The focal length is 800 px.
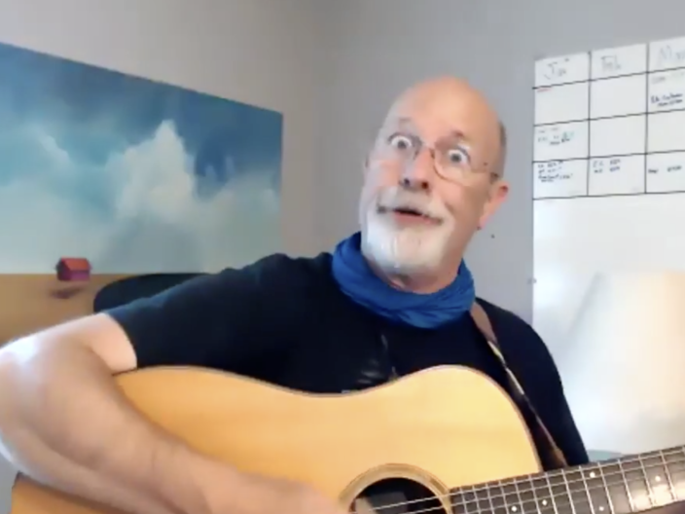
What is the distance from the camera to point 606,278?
133cm

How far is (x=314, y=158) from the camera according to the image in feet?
7.19

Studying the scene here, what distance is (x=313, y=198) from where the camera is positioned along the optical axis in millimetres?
2192

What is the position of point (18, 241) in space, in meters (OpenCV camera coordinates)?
(-0.58, -0.03, 1.47)

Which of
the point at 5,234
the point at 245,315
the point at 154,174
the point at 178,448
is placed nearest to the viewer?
the point at 178,448

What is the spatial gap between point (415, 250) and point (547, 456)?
333 mm

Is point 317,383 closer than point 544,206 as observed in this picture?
Yes

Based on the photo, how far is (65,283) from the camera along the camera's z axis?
1562mm

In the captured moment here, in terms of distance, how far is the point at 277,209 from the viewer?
2040 millimetres

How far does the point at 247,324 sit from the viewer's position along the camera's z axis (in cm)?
101

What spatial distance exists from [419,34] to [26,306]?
113 cm

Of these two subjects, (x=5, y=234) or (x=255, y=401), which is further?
(x=5, y=234)

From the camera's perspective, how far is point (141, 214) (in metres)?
1.70

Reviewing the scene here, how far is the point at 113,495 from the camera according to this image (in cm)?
84

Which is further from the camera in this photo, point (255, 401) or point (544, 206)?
point (544, 206)

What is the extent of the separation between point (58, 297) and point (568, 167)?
109 centimetres

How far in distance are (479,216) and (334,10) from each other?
3.94ft

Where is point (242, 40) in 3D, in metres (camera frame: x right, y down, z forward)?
(-0.24, -0.53, 1.99)

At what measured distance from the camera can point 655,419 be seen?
4.02 ft

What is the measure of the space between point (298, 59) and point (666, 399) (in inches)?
52.8

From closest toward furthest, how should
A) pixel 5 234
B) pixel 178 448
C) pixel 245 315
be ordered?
pixel 178 448, pixel 245 315, pixel 5 234

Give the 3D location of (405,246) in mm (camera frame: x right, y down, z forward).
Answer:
(85, -14, 1077)

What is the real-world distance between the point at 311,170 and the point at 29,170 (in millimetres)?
855
